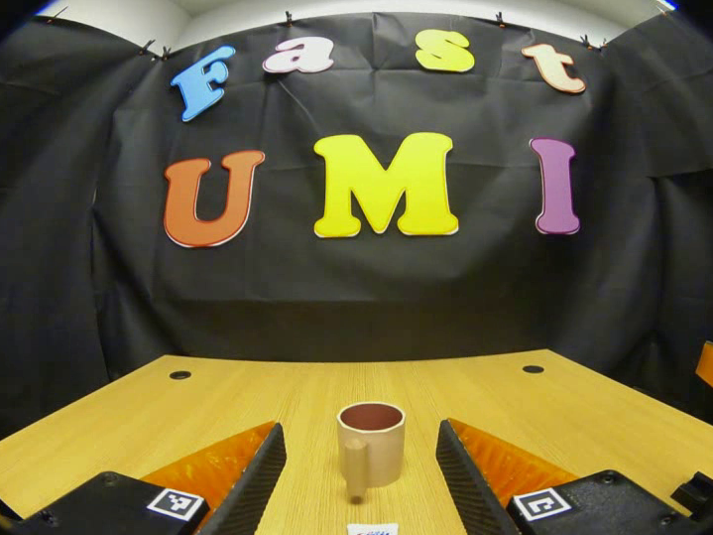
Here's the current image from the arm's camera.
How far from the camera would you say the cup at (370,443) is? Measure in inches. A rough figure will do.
10 in
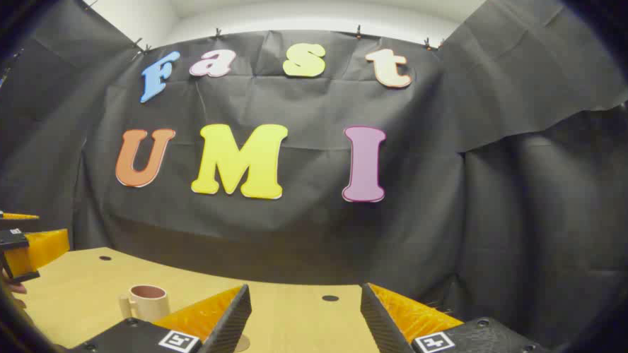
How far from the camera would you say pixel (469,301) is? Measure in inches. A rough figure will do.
20 in
